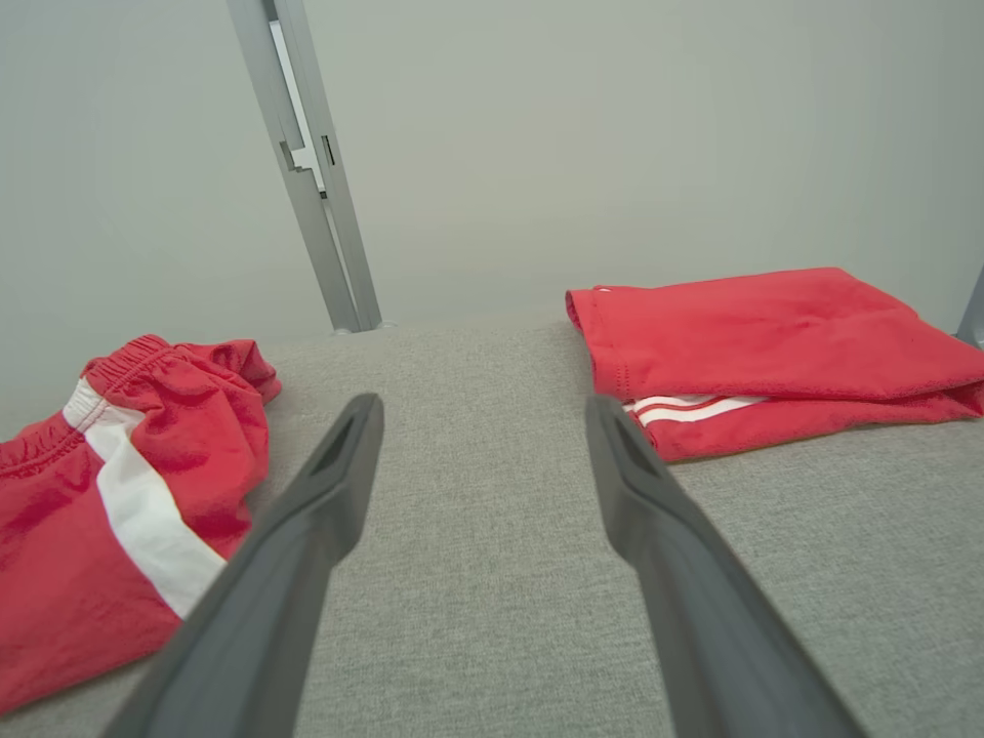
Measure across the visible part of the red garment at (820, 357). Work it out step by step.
True size ≈ 20.7 cm
Edges: (593, 377), (967, 345)
Size in pixels = √((967 - 593)² + (377 - 345)²) = 375 px
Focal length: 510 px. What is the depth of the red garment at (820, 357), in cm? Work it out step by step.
Distance from the camera = focal length · true size / size in pixels = 510 · 20.7 / 375 = 28.2 cm
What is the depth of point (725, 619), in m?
0.062
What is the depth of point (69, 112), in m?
0.598
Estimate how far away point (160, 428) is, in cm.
24.7
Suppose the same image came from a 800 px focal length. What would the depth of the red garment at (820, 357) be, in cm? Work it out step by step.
Distance from the camera = focal length · true size / size in pixels = 800 · 20.7 / 375 = 44.2 cm
